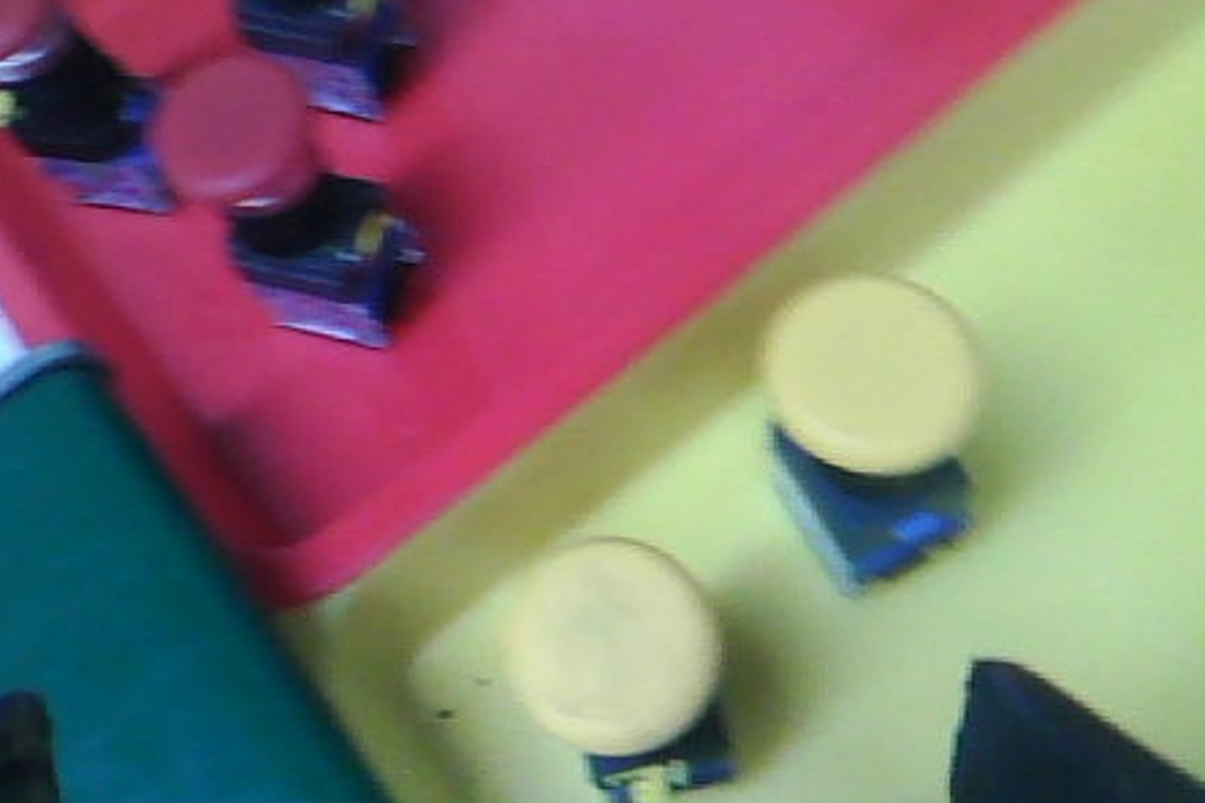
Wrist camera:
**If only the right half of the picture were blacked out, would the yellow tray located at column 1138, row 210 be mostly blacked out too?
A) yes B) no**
A) yes

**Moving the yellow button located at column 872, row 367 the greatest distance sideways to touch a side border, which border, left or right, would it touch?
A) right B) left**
B) left

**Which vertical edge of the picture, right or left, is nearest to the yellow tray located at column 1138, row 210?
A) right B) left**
A) right

